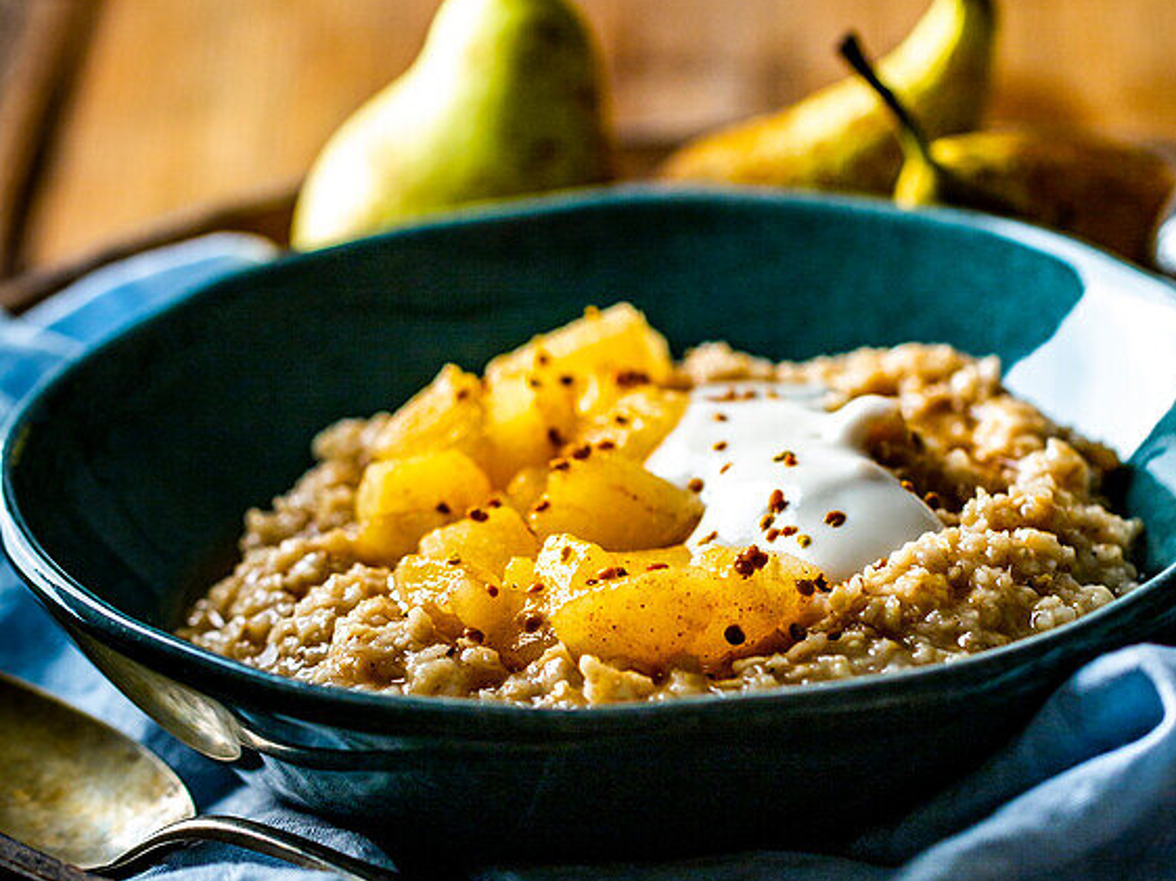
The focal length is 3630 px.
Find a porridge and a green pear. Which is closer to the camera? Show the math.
Porridge: at (668, 528), depth ≈ 56.1 cm
Green pear: at (473, 99), depth ≈ 70.0 cm
Depths: 56.1 < 70.0
Closer: porridge
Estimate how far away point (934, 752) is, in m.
0.519
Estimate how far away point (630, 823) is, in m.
0.515
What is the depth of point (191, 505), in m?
0.606
